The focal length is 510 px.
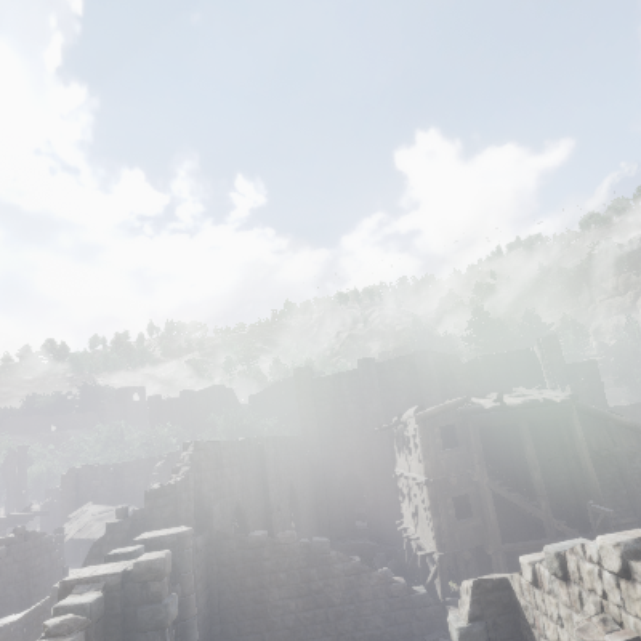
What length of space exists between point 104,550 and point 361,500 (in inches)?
1165

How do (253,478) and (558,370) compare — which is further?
(558,370)

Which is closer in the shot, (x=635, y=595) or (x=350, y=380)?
(x=635, y=595)

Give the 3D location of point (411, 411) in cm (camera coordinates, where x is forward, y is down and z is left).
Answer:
(2343, 420, -418)

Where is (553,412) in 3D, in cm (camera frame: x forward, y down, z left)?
(2193, 407, -1013)

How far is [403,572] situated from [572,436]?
41.8ft

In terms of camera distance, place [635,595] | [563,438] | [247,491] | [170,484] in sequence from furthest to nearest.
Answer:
1. [247,491]
2. [563,438]
3. [170,484]
4. [635,595]

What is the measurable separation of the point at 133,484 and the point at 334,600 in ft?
85.5

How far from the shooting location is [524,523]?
75.3 ft

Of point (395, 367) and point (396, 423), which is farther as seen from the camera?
point (395, 367)

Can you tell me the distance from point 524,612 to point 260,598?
12.1m

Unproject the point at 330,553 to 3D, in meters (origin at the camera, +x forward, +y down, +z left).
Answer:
(20.46, 9.12, -0.47)

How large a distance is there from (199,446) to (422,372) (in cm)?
1982

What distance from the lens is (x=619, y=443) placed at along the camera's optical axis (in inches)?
928

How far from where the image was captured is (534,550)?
22.5 m

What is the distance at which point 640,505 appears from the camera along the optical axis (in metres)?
22.8

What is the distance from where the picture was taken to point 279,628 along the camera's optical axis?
65.2 feet

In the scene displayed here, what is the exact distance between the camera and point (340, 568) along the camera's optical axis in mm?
20347

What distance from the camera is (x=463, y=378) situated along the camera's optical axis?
36.9 meters

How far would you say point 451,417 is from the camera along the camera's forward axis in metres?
22.3

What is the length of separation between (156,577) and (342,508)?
26.8 meters

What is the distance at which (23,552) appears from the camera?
2486 centimetres

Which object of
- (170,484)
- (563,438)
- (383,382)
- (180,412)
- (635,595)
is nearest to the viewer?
(635,595)
